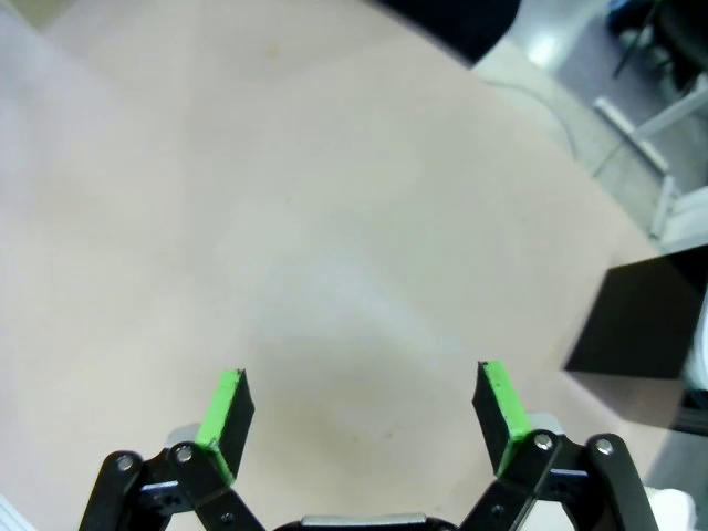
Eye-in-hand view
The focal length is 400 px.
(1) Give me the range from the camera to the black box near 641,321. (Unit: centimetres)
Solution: 25.4 cm from the camera.
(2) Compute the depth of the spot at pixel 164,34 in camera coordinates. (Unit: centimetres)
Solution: It's about 30.4 cm away.
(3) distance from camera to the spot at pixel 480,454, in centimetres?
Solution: Looks like 30.1 cm.
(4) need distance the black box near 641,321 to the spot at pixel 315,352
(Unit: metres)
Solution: 0.251 m or so.
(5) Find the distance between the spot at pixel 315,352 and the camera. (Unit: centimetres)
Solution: Estimated at 29.4 cm.
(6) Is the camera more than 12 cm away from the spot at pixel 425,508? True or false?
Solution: true
